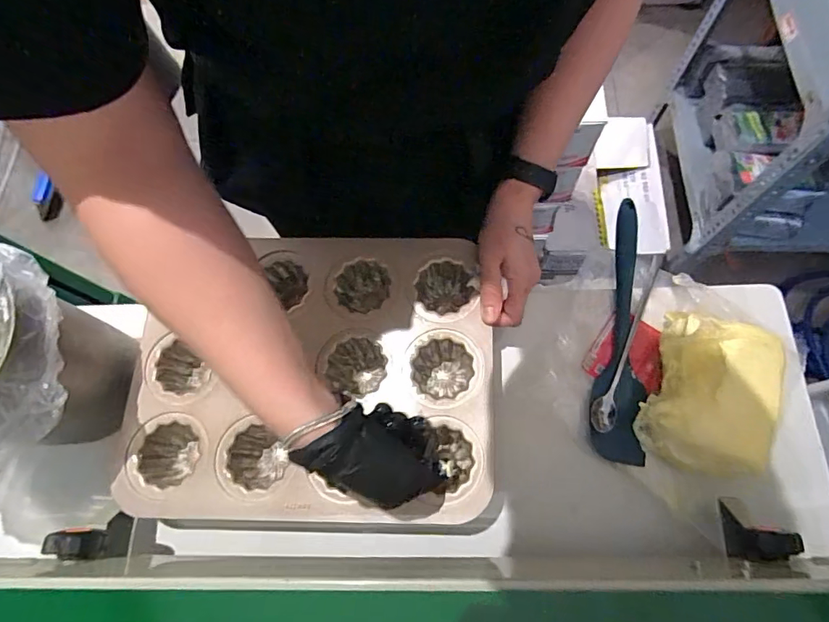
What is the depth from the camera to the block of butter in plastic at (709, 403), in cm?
42.2
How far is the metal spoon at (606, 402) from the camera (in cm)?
46.6
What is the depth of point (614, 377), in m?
0.467
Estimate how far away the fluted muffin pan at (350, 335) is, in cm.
44.7
